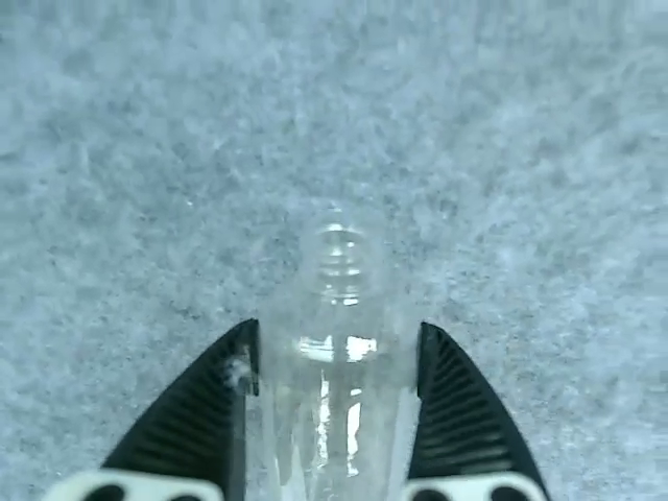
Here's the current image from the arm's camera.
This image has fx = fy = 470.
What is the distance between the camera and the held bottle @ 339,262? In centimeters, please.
12.6 cm
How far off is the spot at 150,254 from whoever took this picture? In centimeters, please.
13.5 cm
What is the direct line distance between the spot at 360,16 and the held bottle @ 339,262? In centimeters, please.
5.9 cm
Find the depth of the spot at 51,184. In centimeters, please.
12.6 cm
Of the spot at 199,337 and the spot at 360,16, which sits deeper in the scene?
the spot at 199,337
